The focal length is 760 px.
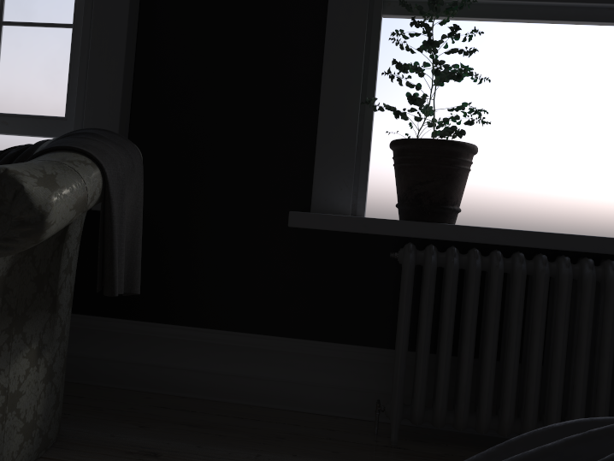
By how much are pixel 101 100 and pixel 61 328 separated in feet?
4.38

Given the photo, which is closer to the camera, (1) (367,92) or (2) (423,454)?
(2) (423,454)

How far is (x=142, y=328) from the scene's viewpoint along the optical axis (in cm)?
361

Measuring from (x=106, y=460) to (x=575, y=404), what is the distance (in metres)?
1.80

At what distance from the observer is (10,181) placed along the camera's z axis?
191 cm

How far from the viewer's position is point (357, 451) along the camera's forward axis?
2971 millimetres

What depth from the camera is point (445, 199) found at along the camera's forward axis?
319cm

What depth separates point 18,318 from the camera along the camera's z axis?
2.23 metres

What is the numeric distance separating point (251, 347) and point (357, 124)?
1.14 meters

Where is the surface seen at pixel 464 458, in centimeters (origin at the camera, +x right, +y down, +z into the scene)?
(61, 89, 302)

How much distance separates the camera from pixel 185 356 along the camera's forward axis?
3.58 metres

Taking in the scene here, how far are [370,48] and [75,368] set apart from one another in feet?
6.74

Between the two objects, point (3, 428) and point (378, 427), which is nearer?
point (3, 428)

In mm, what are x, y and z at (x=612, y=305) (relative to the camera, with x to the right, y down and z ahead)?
(1178, 290, 3017)

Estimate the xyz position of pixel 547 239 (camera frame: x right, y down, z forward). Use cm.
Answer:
(97, 4, 313)

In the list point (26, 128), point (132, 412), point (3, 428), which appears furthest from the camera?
point (26, 128)

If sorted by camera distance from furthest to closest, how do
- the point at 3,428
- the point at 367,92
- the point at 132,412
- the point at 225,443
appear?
the point at 367,92 → the point at 132,412 → the point at 225,443 → the point at 3,428

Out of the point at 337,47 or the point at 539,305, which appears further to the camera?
the point at 337,47

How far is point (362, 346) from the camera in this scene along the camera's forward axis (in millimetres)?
3506

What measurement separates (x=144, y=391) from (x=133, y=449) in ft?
2.93

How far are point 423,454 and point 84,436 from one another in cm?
131

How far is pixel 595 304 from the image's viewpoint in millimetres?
3213

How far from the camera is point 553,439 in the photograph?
40.6 inches
